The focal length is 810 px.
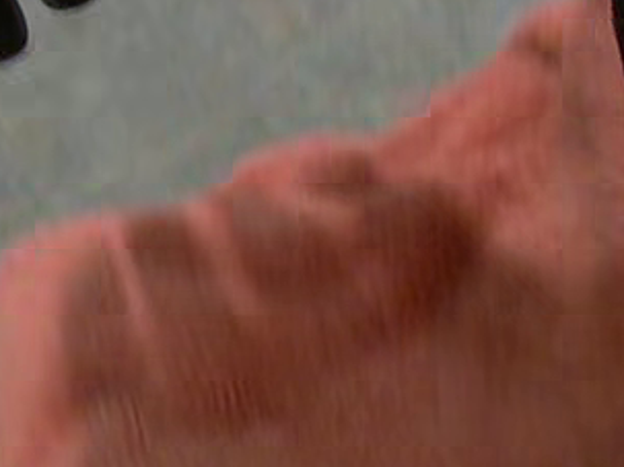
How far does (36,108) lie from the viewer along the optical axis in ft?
1.401

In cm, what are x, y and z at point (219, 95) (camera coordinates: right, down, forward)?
(-5.1, -7.7, 44.7)

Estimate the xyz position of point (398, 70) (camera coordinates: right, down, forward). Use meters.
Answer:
(0.050, -0.095, 0.469)

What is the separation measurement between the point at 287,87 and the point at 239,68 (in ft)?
0.094

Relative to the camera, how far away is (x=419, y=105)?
1.554ft

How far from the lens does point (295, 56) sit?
0.455 metres

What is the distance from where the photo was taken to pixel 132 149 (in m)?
0.440

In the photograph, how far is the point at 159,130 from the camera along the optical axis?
44.2 cm

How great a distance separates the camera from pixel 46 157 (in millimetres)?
431

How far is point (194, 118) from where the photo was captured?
0.446 m

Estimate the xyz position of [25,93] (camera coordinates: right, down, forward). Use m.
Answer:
(-0.152, -0.075, 0.425)

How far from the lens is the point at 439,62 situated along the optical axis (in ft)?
1.553

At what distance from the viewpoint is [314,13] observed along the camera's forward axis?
455mm
